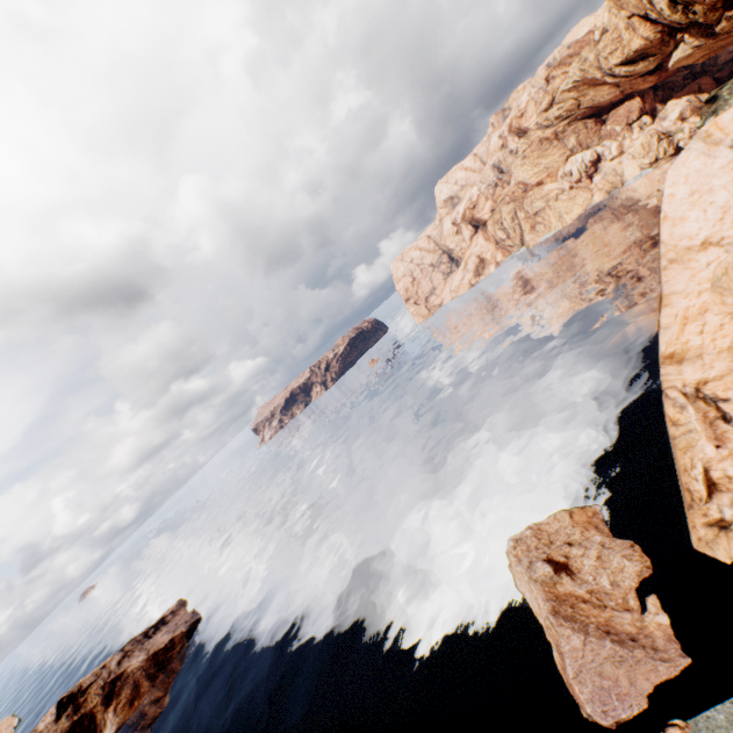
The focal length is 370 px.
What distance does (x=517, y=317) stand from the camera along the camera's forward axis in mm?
79056

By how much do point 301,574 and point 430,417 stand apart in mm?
33895

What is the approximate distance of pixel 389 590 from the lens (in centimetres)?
4026

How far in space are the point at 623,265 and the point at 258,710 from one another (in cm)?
8027

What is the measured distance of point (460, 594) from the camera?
109 ft

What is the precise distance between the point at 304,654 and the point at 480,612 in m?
23.3

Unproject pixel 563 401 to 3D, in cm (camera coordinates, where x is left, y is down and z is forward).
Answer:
(-2377, 420, 4479)

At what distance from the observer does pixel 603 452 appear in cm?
3448

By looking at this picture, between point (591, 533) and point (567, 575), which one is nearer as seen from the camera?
point (567, 575)

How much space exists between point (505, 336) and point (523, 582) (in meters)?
54.5

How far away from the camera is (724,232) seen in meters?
21.9

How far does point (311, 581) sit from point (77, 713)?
46.8 meters

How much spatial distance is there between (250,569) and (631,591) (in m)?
69.0

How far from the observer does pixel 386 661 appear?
33262 millimetres

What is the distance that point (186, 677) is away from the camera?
57.3 metres

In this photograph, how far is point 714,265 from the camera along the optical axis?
2272 cm

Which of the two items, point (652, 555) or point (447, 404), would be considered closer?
point (652, 555)

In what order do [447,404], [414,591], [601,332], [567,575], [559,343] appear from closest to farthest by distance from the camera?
[567,575] → [414,591] → [601,332] → [559,343] → [447,404]

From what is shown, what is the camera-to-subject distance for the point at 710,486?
22.6m

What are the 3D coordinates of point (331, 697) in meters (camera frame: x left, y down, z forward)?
(3.21, 30.65, 34.44)

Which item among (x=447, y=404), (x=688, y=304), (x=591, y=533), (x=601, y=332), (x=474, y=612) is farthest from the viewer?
(x=447, y=404)

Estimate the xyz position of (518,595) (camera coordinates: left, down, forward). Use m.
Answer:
(-11.98, 18.00, 29.31)

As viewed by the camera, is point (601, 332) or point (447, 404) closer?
point (601, 332)
